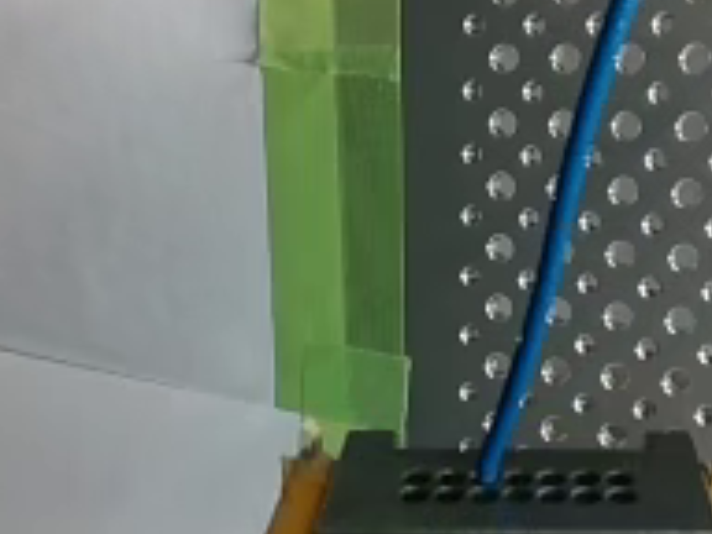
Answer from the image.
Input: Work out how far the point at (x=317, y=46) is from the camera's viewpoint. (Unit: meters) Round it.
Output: Roughly 0.38 m from the viewpoint.
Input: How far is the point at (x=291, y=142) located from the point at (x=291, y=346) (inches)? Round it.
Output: Somewhere around 3 in.
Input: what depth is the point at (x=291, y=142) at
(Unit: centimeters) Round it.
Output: Estimated at 39 cm.
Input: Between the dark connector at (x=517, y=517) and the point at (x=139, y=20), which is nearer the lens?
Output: The dark connector at (x=517, y=517), it seems.
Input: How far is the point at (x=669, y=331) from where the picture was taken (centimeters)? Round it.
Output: It's about 34 cm away.
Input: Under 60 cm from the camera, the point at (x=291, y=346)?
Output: yes
